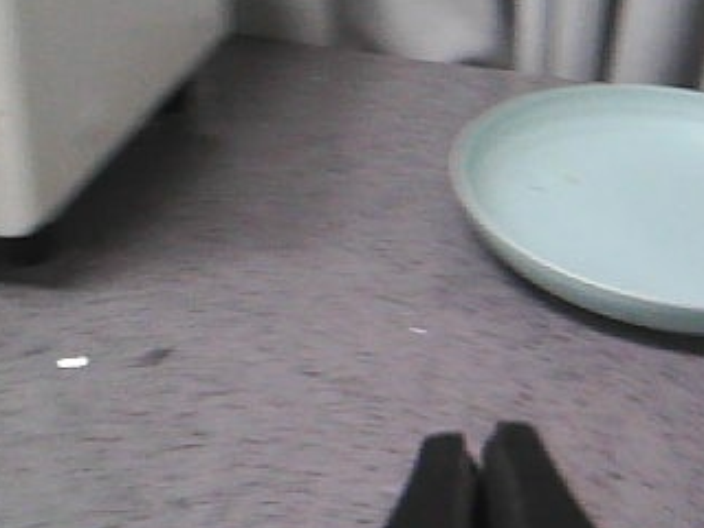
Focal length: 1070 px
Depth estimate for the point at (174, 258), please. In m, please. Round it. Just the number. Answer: 0.45
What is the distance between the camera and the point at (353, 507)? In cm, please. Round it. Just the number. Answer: 34
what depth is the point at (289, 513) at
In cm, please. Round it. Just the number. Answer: 34
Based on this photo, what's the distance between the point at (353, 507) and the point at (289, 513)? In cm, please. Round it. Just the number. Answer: 2
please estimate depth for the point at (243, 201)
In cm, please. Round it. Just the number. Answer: 49
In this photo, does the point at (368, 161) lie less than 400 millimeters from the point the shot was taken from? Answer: No.
